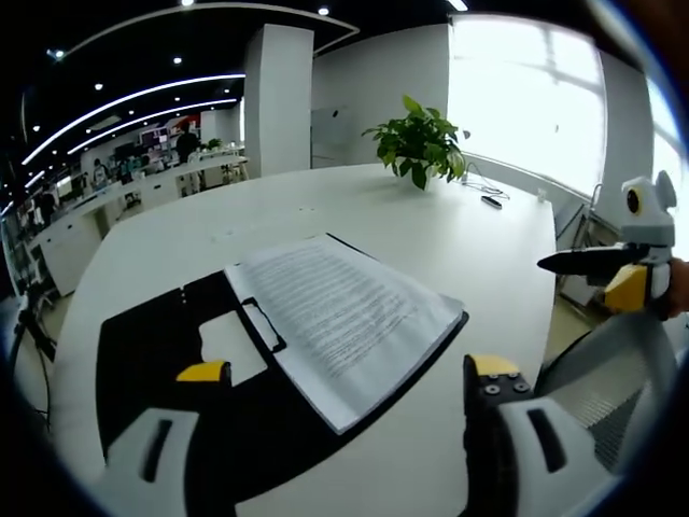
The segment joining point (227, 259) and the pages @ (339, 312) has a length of 0.25 m.
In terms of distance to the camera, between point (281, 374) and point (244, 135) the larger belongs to point (244, 135).
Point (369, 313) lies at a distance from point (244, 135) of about 3.24 m.
